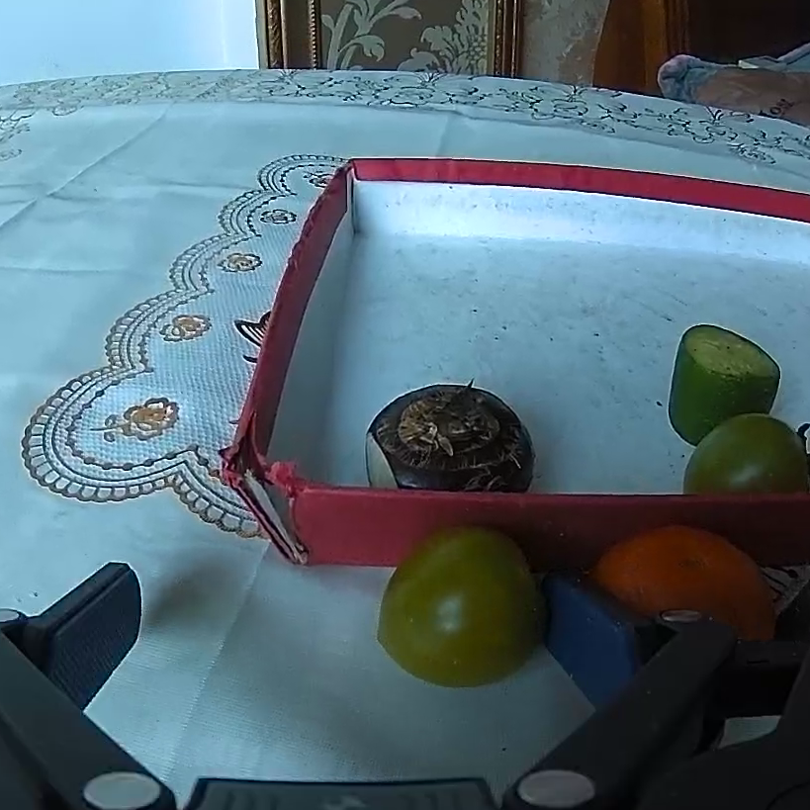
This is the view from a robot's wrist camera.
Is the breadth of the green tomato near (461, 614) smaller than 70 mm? Yes.
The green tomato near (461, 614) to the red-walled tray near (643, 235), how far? Approx. 235 mm.
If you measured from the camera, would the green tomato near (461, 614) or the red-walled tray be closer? The green tomato.
